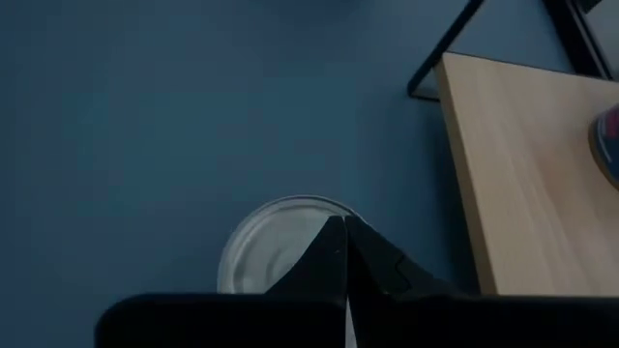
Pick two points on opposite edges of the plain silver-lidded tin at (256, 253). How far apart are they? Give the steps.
Actual size ≈ 6.8 cm
Opposite edges: (218, 286), (323, 197)
Apparent size = √((323 - 218)² + (286 - 197)²) = 138 px
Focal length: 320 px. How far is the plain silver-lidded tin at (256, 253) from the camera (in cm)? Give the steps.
Depth = focal length · actual size / apparent size = 320 · 6.8 / 138 = 15.8 cm
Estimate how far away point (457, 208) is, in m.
0.225
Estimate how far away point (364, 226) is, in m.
0.094
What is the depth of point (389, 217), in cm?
21.0
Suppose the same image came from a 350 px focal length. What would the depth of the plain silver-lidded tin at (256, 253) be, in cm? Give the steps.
Depth = focal length · actual size / apparent size = 350 · 6.8 / 138 = 17.2 cm
